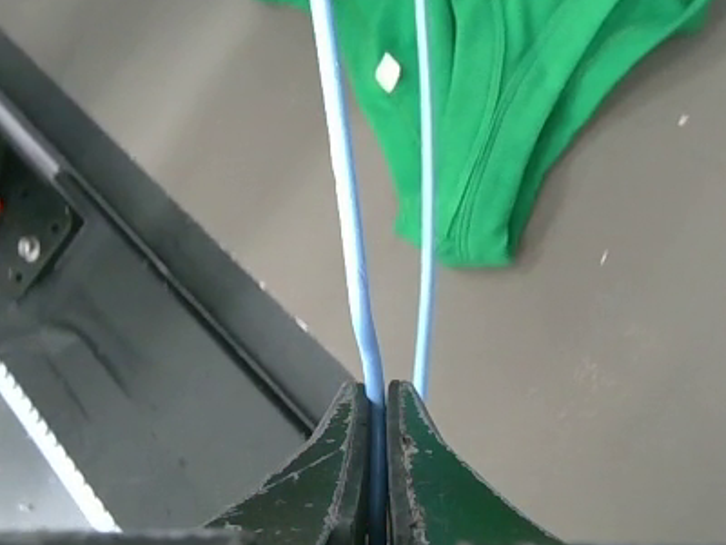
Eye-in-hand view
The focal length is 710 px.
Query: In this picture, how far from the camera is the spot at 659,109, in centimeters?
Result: 32.5cm.
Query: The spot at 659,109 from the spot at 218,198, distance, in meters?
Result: 0.245m.
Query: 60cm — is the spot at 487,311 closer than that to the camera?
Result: Yes.
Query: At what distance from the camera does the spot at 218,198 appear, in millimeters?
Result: 424mm.
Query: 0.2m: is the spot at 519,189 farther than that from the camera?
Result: Yes.
